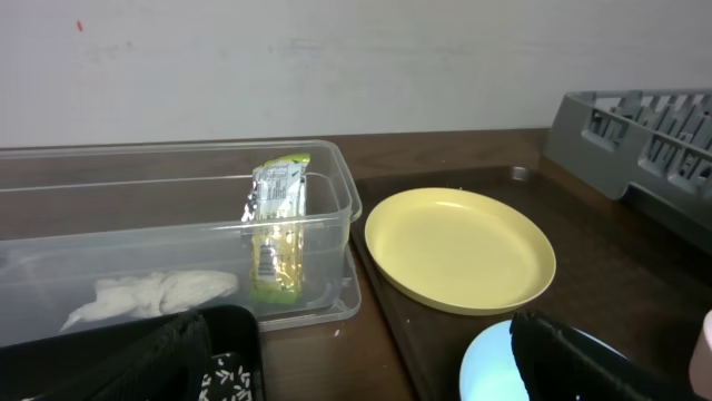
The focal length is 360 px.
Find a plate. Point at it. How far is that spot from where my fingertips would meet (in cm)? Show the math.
Where the fingertips would meet: pixel (355, 329), depth ≈ 9.5 cm
Plate: pixel (463, 254), depth ≈ 36.5 cm
Forward = object depth - fingertip depth = 36.5 - 9.5 = 27.0 cm
Right of the fingertips ≈ 10.7 cm
Down from the fingertips ≈ 2.0 cm
Distance = √(forward² + right² + down²) = √(27.0² + 10.7² + 2.0²) = 29.1 cm
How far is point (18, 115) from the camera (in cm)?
50.5
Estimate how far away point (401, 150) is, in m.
0.575
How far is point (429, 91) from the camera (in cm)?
61.2
